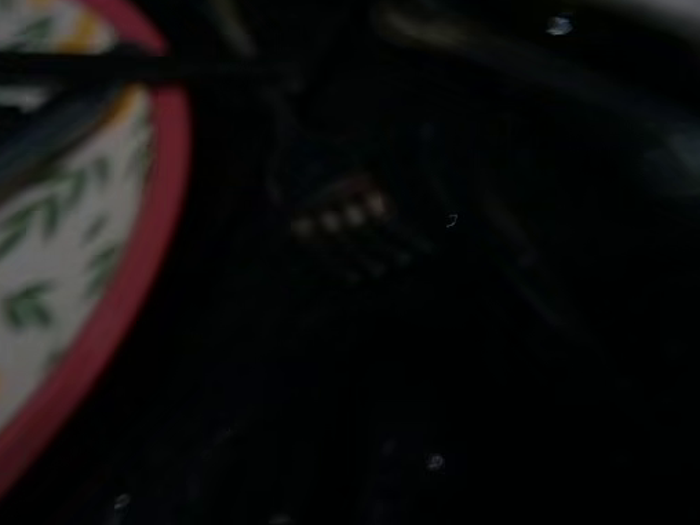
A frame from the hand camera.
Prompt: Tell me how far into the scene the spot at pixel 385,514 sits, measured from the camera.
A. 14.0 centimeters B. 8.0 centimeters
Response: B

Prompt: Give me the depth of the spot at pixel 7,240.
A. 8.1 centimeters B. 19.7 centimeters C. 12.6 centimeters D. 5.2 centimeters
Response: C

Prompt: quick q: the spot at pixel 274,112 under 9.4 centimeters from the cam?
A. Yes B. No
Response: B

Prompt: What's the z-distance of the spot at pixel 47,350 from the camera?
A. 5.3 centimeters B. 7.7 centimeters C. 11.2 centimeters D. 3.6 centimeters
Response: C

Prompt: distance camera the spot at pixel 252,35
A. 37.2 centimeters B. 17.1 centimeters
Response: B

